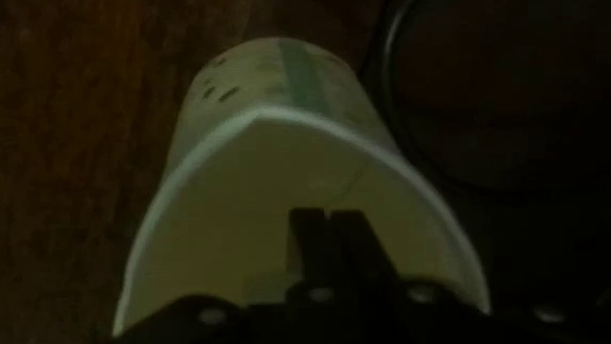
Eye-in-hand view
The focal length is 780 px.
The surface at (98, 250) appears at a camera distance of 266 mm.
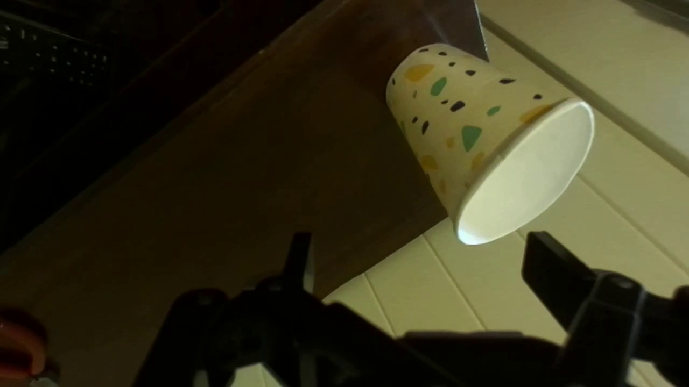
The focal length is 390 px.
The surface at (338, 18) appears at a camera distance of 220 mm.
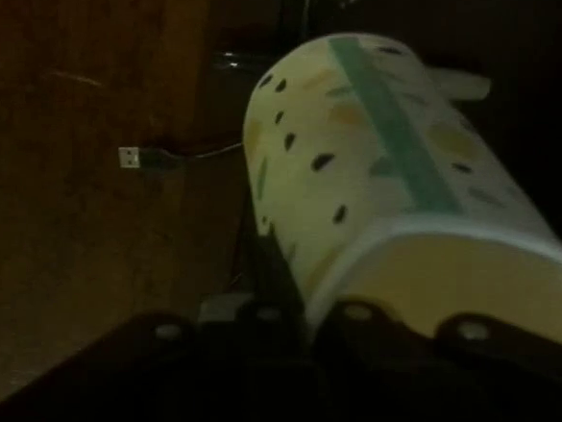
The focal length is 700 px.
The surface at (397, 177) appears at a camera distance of 148 mm.
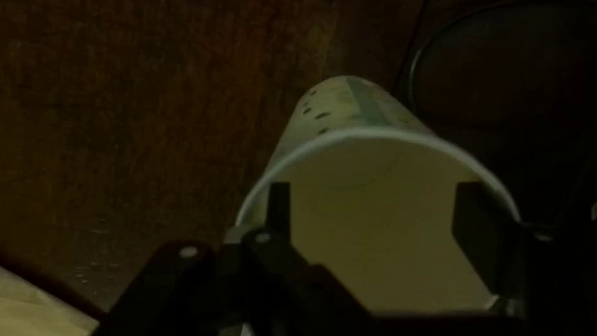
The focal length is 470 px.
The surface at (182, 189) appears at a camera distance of 272 mm.
